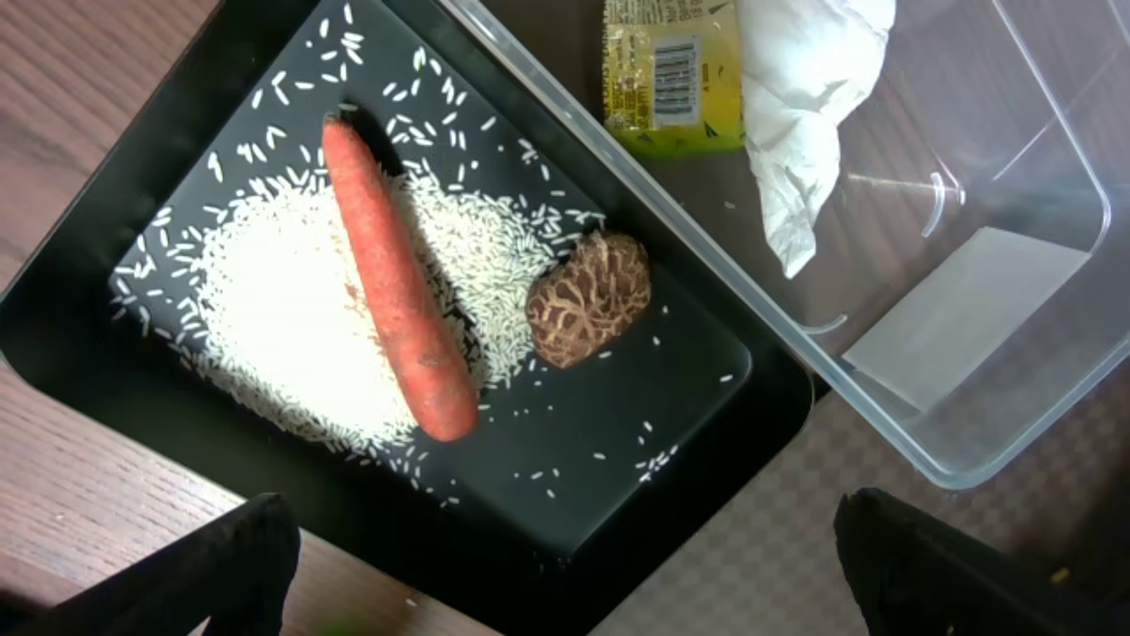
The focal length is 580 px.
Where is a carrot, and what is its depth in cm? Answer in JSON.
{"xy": [426, 361], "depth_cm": 22.9}
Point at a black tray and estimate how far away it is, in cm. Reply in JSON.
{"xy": [532, 559], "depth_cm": 30.9}
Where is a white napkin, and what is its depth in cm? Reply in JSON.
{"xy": [814, 41], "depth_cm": 21.8}
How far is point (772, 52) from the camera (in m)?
0.220
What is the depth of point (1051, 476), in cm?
36.2
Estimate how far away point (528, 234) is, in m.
0.247
